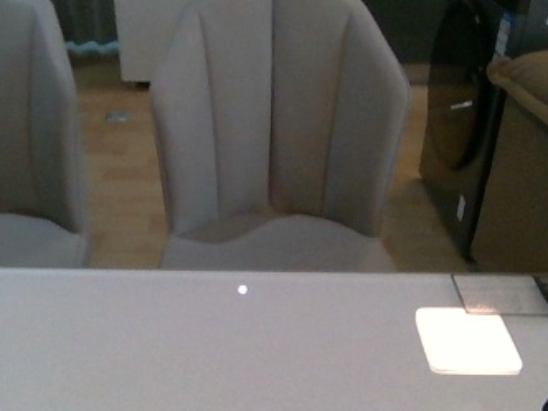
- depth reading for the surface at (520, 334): 28in.
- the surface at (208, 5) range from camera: 47in.
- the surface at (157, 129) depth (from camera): 47in.
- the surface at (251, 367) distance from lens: 25in.
